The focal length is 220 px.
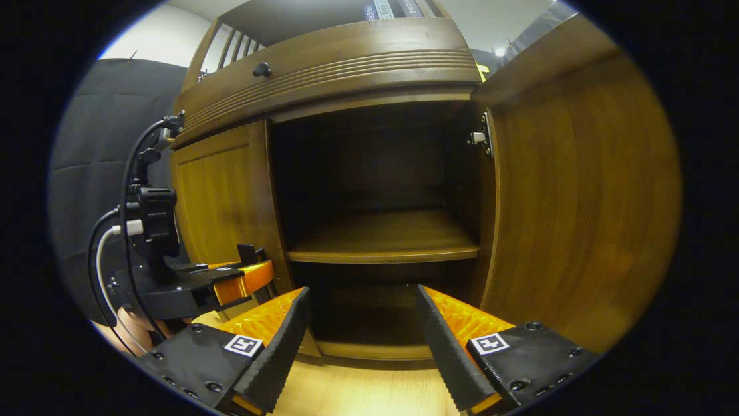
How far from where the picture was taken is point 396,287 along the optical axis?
0.63m

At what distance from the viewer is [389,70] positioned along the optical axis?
0.20 metres

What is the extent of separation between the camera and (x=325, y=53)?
0.653 ft

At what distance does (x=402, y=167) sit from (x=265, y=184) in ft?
1.29

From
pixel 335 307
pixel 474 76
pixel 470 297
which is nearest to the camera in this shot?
pixel 474 76

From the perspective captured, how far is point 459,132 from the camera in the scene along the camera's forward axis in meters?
0.31

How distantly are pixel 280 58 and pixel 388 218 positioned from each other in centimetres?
40.2

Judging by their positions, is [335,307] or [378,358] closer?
[378,358]

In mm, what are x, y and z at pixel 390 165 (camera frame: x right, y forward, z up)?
(58, 564, 130)

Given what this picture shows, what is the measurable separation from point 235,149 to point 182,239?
26.1 centimetres

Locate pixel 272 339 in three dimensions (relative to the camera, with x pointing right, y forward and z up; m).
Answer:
(-0.045, 0.076, -0.072)

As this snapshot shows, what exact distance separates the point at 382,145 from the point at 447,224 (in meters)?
0.31

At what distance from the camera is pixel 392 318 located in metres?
0.47

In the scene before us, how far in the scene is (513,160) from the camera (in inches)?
6.20

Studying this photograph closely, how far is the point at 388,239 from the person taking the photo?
0.33 metres

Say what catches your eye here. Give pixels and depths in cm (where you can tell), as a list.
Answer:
- pale wooden floor (362, 396)
- small dark knob (262, 69): 19.8 cm

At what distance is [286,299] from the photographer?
12.6cm

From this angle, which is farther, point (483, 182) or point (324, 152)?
point (324, 152)
